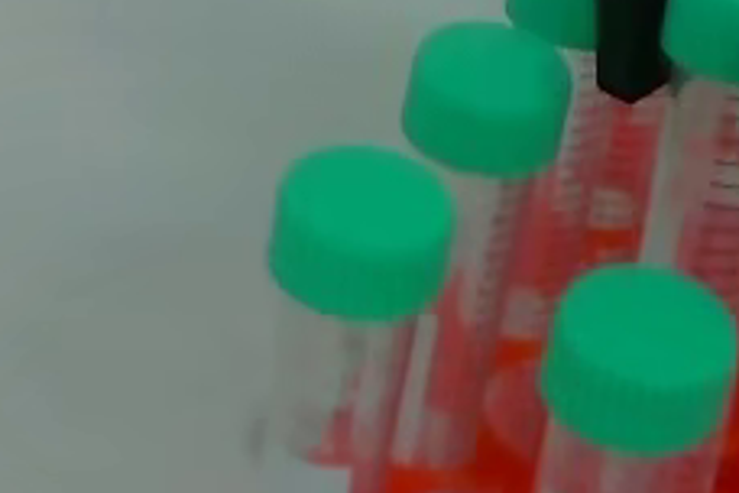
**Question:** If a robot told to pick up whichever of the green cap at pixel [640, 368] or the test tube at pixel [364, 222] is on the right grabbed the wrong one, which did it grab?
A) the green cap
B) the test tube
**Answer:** B

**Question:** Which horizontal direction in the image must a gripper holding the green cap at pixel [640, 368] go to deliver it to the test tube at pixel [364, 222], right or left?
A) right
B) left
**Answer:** B

